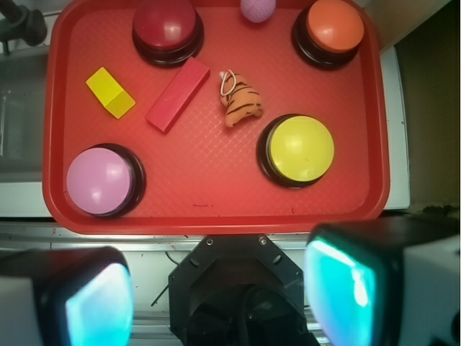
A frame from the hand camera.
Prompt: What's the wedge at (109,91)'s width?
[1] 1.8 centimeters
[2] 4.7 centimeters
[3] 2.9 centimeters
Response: [3] 2.9 centimeters

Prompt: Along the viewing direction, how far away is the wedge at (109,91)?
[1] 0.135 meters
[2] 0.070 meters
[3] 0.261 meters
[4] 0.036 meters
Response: [3] 0.261 meters

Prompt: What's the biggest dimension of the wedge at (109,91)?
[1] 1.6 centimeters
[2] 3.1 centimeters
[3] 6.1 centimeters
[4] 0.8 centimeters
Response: [3] 6.1 centimeters

